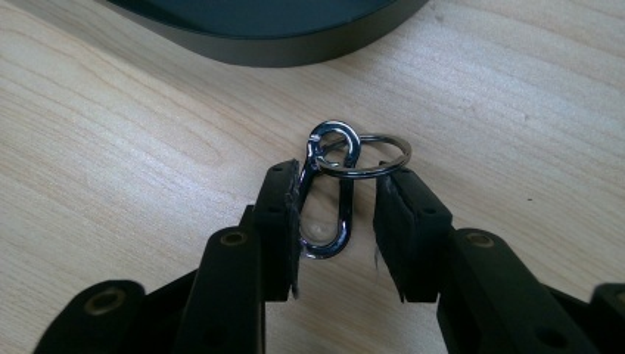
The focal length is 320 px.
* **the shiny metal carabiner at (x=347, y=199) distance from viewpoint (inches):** 4
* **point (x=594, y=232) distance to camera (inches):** 4
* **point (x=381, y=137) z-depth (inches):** 5
